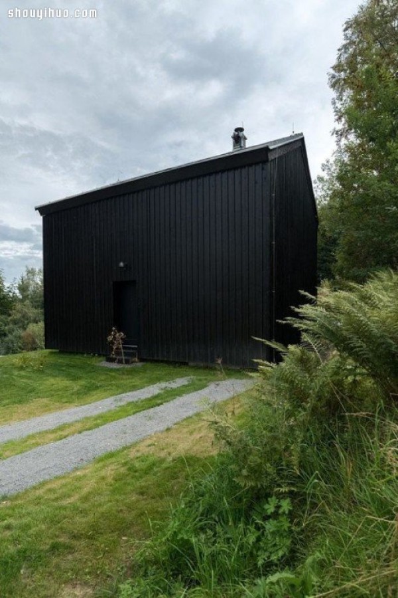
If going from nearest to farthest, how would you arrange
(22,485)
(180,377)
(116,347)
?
(22,485) → (180,377) → (116,347)

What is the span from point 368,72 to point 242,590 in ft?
30.4

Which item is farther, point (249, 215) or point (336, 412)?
point (249, 215)

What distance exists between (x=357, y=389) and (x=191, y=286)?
5728 millimetres

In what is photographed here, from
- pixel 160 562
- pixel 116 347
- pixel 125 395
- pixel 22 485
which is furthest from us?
pixel 116 347

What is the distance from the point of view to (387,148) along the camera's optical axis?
6824mm

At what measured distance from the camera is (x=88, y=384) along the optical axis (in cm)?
653

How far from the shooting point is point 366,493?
141cm

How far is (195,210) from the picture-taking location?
298 inches

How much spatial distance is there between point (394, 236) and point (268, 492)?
21.4 ft

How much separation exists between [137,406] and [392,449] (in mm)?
3832

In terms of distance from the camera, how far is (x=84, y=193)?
9445mm

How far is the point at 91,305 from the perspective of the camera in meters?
9.52

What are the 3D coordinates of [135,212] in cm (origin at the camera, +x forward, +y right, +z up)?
(858, -162, 220)

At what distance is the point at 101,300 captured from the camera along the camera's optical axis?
9.30m

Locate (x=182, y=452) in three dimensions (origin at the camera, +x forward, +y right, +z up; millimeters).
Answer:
(2992, -145, -1363)

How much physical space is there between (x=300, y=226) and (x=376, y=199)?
1.94 metres

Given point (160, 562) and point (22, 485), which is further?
point (22, 485)

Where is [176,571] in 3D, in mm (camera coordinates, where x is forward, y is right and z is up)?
(1623, -111, -1317)

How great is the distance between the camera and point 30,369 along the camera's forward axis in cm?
802

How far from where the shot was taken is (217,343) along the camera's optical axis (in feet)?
23.8

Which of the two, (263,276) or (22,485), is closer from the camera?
(22,485)

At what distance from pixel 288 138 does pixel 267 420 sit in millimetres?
7539
